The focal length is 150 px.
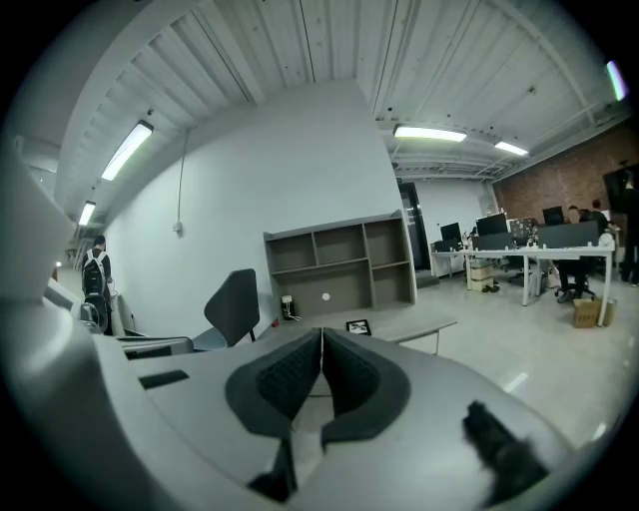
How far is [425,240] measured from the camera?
3581mm

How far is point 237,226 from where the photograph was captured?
1.065 m

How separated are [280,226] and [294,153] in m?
0.598

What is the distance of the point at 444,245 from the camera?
118.28 inches

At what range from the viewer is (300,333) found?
99 millimetres

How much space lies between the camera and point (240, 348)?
2.70 inches

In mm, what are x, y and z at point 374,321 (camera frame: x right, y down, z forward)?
(280, 357, 739)

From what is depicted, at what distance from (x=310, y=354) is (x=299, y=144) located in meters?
1.354

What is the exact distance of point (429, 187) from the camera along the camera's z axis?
3.474 meters

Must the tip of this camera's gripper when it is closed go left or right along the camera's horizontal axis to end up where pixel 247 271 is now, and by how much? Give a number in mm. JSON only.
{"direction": "left", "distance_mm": 449}

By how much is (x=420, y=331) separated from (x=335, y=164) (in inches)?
45.53

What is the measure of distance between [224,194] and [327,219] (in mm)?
905

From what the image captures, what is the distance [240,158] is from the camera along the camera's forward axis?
1.075 metres

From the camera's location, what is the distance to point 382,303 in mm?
973

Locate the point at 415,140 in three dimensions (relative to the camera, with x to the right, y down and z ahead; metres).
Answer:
(1.690, -2.081, 2.064)

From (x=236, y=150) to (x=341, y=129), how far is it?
37.05 inches

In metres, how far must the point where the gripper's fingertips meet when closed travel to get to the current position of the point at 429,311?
0.864

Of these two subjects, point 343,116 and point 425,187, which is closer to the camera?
point 343,116

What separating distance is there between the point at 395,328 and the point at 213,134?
2251mm

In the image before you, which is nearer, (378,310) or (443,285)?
(378,310)

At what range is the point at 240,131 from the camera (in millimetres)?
1084

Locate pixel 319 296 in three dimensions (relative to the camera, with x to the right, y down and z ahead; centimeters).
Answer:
(-1.6, 29.0, 101.7)

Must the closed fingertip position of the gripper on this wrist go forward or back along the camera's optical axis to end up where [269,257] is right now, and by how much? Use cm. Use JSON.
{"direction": "forward", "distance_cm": 82.3}

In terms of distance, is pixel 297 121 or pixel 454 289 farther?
pixel 454 289

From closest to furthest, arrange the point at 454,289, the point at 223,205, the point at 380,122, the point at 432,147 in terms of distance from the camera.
the point at 223,205 < the point at 380,122 < the point at 432,147 < the point at 454,289

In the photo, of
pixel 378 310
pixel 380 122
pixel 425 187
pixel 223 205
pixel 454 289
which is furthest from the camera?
pixel 425 187

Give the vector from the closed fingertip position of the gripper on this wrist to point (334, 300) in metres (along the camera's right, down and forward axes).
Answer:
(0.094, 0.264, 0.901)
